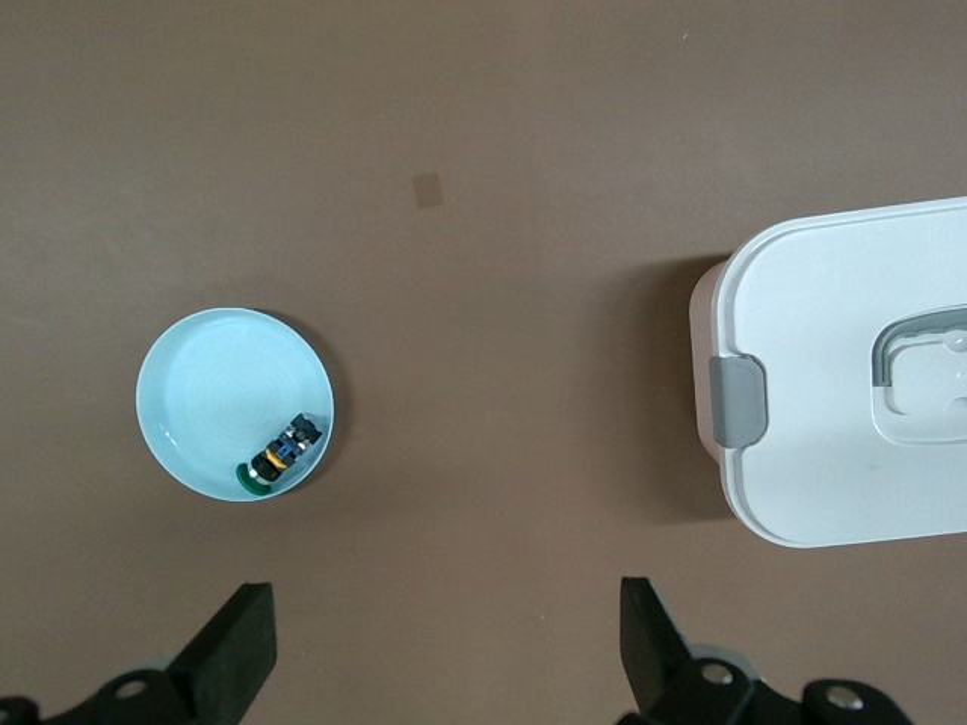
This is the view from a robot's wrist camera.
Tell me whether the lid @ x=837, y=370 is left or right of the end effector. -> right
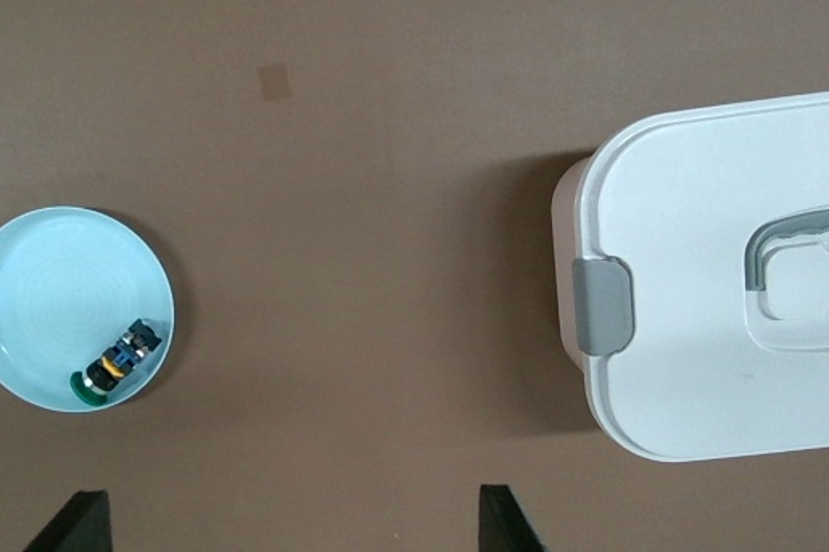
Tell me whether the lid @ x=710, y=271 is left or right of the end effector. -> right
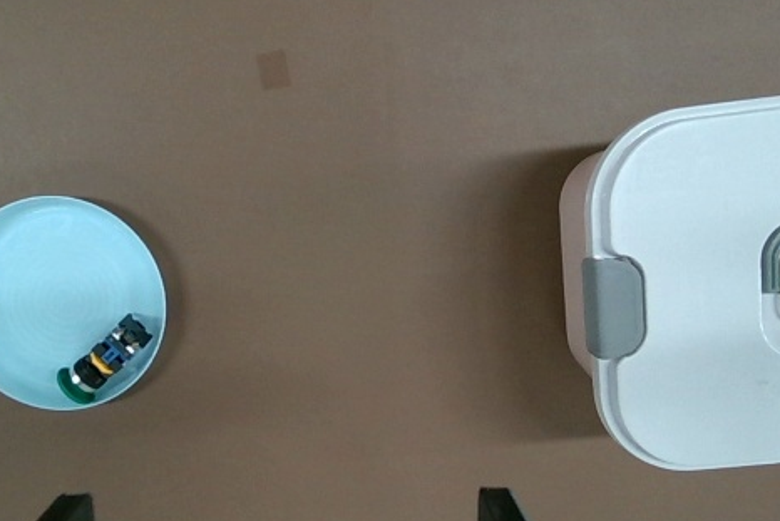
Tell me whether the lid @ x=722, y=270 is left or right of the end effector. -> right
